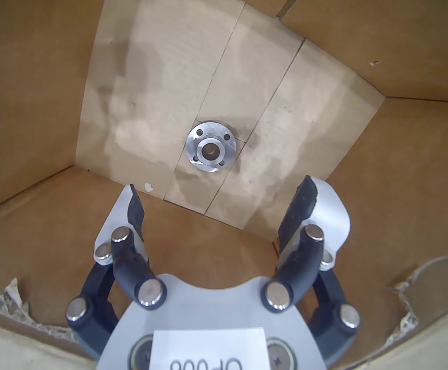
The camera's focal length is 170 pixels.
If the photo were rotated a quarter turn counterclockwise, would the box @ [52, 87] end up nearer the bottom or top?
bottom
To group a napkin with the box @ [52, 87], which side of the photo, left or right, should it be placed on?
left
